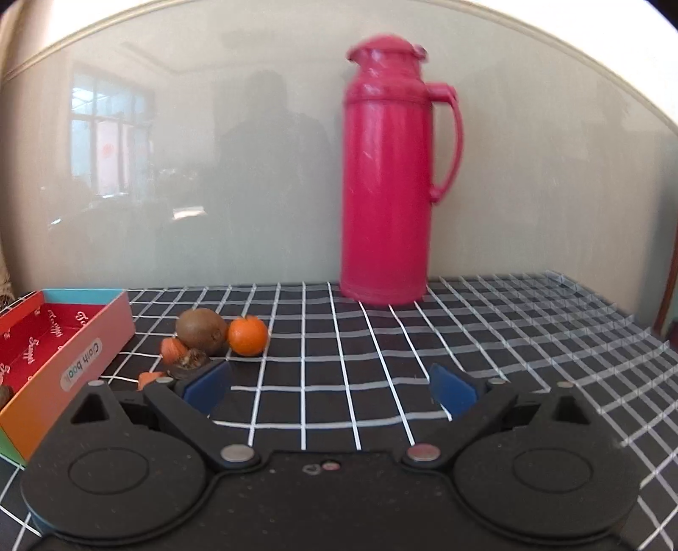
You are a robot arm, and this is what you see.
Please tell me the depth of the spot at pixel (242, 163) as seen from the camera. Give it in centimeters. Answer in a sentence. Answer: From the viewpoint of this photo, the spot at pixel (242, 163) is 46.9 centimeters away.
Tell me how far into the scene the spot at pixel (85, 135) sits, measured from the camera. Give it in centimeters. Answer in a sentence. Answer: From where the picture was taken, the spot at pixel (85, 135) is about 40.8 centimeters away.
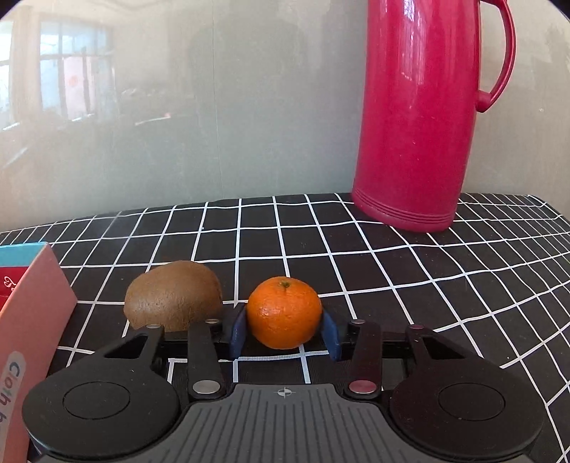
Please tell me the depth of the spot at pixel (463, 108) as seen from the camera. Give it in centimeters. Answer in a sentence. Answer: From the viewpoint of this photo, the spot at pixel (463, 108) is 19.2 centimeters away.
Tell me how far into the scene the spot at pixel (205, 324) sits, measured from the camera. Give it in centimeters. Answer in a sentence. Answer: From where the picture was taken, the spot at pixel (205, 324) is about 9.9 centimeters away.
